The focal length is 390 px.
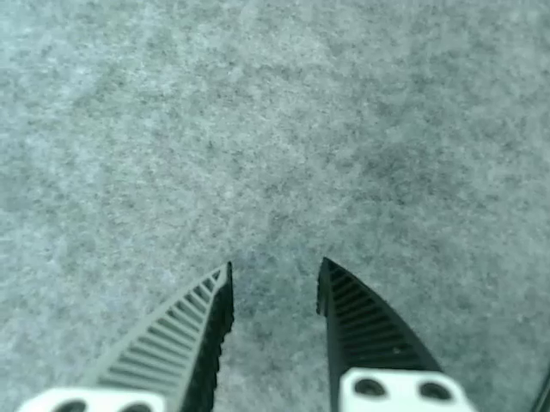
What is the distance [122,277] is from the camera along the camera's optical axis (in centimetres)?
15.4

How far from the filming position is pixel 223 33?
0.144 metres

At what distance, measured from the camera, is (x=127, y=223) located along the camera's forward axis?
0.151 metres

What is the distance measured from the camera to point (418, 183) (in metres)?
0.153

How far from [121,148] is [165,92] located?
27 mm

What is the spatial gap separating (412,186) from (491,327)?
0.222 ft

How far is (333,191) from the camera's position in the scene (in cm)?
15.3

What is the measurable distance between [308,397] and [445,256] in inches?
3.17

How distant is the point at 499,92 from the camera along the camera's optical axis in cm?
15.0

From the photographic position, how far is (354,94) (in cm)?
14.9

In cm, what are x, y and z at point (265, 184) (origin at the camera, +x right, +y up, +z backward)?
(-0.1, 0.7, -15.2)

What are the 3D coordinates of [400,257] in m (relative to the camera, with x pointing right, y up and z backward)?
(0.053, -0.022, -0.156)

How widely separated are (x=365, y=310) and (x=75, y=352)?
4.78 inches

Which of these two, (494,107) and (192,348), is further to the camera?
(494,107)

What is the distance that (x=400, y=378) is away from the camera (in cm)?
7.0

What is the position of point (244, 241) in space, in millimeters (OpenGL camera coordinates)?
(-9, -15, -154)

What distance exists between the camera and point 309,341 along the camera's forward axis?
0.159 m

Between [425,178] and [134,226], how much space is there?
115 millimetres

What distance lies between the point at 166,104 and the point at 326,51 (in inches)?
2.48

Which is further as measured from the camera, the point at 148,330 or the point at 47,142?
the point at 47,142

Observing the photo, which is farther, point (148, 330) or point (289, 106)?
point (289, 106)
